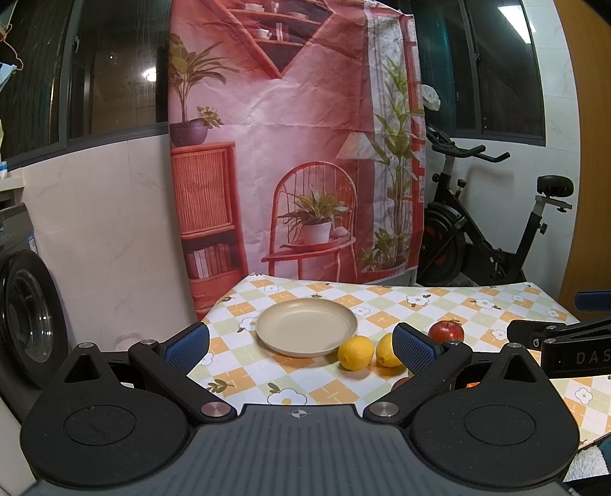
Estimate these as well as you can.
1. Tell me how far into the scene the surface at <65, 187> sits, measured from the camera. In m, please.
Around 0.846 m.
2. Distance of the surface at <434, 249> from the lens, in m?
Around 1.550 m.
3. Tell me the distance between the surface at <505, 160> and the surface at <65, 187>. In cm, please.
Around 221.0 cm.
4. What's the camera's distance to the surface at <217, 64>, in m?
Around 0.770 m.
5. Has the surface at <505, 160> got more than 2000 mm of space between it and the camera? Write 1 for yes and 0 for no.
0
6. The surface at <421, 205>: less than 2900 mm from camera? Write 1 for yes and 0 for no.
1
